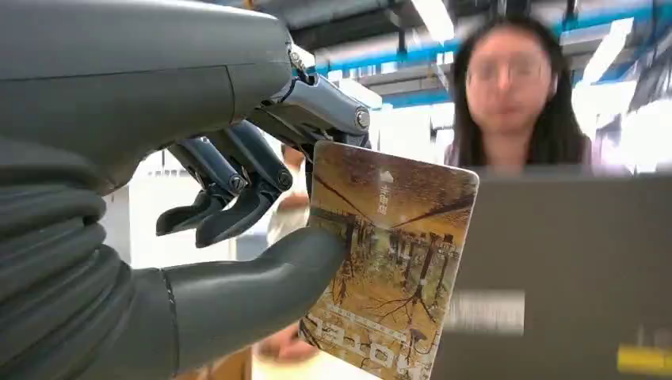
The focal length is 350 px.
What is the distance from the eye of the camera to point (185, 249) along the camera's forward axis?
2.027 ft
